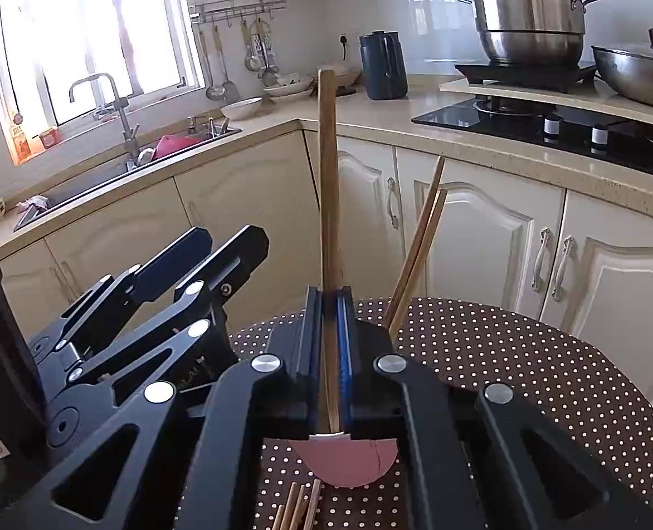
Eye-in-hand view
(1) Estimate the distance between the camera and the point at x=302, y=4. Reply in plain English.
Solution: I'd say 132.4 centimeters.
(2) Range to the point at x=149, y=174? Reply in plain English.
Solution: It's roughly 82.4 centimeters from the lens.
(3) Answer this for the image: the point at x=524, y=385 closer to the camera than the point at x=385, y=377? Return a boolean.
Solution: false
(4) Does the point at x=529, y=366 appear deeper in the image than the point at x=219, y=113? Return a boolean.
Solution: false
